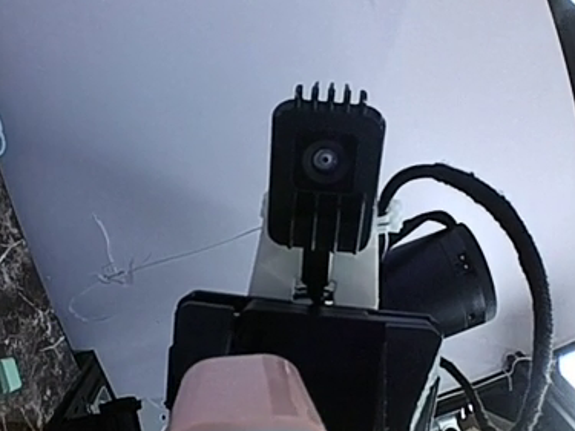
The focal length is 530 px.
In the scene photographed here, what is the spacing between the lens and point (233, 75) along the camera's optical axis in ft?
2.57

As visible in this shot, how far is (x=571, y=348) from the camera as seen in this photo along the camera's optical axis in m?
0.84

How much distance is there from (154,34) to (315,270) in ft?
2.23

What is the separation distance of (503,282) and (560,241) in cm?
13.2

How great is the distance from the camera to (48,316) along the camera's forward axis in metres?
0.74

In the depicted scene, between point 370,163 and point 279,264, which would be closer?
point 370,163

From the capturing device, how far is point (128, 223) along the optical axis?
81.8 cm

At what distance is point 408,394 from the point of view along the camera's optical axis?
0.15m

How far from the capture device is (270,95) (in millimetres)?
793

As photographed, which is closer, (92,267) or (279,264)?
(279,264)

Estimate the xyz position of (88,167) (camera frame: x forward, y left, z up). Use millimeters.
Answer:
(796, 317, 76)

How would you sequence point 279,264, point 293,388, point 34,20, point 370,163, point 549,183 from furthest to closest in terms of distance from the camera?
1. point 549,183
2. point 34,20
3. point 279,264
4. point 370,163
5. point 293,388

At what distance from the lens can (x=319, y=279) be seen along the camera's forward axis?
192 millimetres

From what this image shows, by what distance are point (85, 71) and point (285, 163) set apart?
71.0cm

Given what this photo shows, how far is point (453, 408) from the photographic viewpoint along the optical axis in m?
0.92

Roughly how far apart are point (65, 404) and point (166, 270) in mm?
271

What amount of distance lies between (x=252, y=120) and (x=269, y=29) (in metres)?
0.14

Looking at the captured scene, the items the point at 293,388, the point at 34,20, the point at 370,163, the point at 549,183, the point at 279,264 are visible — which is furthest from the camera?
the point at 549,183

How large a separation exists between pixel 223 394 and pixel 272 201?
96mm

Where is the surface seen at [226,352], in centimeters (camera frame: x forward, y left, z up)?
(15.9, 1.9, -4.2)

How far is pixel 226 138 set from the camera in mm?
802

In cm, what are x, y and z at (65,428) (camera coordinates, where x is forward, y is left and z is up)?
(64.4, 30.4, -29.8)

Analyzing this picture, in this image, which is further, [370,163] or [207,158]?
[207,158]
